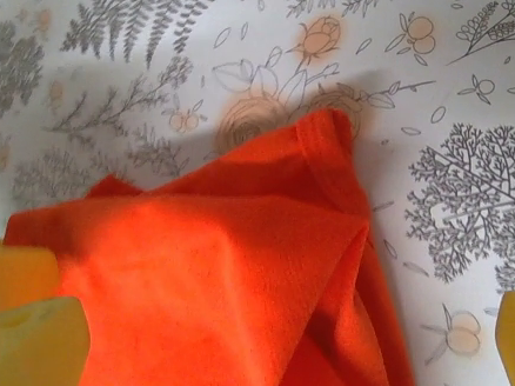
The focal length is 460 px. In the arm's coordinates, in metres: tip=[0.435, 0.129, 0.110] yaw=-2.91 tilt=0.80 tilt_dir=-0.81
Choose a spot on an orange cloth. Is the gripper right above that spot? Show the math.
Orange cloth: pixel (229, 287)
Going straight down, the gripper lands at: (406, 282)
Error right in the image ≈ -0.044 m
Error up in the image ≈ 0.002 m
Image right, in the arm's axes = (cos(yaw), sin(yaw)) = (cos(-2.91), sin(-2.91)) = (-0.973, -0.230)
Image up, in the arm's axes = (-sin(yaw), cos(yaw)) = (0.230, -0.973)
Move = error right × image right + error up × image up = -0.044 × (-0.973, -0.230) + 0.002 × (0.230, -0.973) = (0.043, 0.008) m
Target = tip + move = (0.435, 0.129) + (0.043, 0.008) = (0.478, 0.137) m
Distance to move = √(0.043² + 0.008²) = 0.044 m
Lined up (within 0.02 m)? 0.044 ≥ 0.02, so no
